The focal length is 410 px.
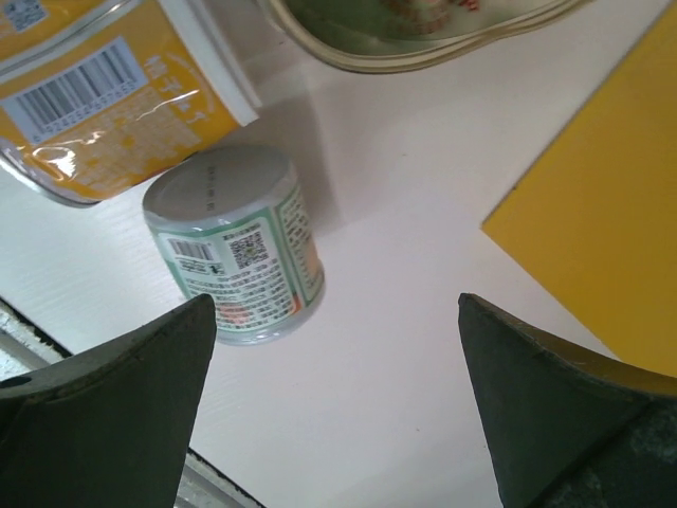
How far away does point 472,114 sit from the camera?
0.23 metres

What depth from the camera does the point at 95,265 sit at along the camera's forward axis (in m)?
0.21

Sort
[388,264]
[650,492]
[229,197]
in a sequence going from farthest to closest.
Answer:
[388,264], [229,197], [650,492]

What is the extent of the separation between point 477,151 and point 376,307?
0.13m

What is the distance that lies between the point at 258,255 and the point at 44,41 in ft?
0.30

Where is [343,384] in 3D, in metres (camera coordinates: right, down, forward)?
(0.001, 0.108, 0.342)

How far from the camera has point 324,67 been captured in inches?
7.61

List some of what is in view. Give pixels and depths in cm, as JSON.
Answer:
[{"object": "worktop", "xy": [403, 349], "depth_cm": 34.0}, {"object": "small green-labelled can", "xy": [236, 243], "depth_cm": 15.7}, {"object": "yellow-labelled can", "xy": [96, 96], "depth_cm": 11.8}]

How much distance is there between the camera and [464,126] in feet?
0.77

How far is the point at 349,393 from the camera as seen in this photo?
352mm

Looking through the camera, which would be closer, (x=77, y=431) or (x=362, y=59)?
(x=77, y=431)

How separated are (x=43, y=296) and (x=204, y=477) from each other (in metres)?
0.23

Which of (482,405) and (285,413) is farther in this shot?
(285,413)

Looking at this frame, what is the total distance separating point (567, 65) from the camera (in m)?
0.23

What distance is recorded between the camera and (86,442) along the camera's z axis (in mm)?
74

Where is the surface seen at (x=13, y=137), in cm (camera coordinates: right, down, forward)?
(-9.3, -3.3, 11.6)

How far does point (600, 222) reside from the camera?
0.729ft

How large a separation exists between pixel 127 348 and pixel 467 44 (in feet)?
0.40
